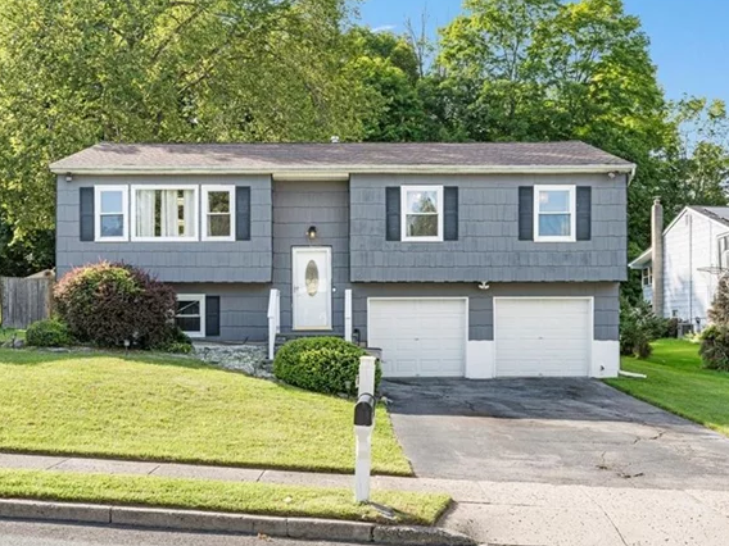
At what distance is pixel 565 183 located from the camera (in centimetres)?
1739

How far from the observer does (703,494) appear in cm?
776

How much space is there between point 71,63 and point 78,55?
0.33 m

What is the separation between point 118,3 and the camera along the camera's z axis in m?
23.1

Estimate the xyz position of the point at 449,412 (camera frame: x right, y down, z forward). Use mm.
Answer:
(1476, 2418, 12688)

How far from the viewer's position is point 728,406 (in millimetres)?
14072

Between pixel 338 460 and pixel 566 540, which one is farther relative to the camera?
pixel 338 460

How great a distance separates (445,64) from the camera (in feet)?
125

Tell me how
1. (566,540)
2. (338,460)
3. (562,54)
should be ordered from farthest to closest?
(562,54)
(338,460)
(566,540)

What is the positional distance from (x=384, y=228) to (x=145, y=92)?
10.3 m

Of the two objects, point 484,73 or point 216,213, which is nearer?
point 216,213

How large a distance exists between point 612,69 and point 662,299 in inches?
461

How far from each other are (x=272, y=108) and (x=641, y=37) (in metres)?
21.2

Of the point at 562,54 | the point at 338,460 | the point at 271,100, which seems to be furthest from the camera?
the point at 562,54

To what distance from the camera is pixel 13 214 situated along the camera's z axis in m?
23.9

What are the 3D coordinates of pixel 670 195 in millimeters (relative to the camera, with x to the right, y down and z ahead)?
(18992, -4832, 45836)

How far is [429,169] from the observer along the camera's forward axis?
17.2 m

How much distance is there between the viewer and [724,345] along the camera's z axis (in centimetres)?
2201

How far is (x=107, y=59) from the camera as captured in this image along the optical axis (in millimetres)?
21901

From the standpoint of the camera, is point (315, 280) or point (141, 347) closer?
point (141, 347)

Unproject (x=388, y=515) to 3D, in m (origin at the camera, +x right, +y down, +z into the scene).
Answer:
(0.20, 2.10, 6.28)

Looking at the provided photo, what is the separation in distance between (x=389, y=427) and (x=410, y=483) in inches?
121

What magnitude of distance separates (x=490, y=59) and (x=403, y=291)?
23.3m
